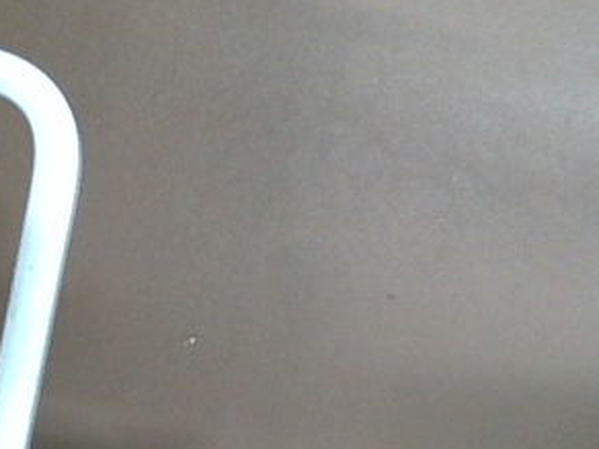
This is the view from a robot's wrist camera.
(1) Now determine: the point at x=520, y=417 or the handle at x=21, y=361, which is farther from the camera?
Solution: The point at x=520, y=417 is more distant.
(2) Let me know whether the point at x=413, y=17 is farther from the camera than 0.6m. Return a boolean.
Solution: false
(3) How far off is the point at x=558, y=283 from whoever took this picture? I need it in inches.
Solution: That's 12.3in.
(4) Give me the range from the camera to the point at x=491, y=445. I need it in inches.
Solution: It's 12.1in away.
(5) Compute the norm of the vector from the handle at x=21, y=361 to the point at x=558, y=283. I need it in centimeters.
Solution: That's roughly 23.5cm.
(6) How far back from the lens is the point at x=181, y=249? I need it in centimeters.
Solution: 28.8cm.
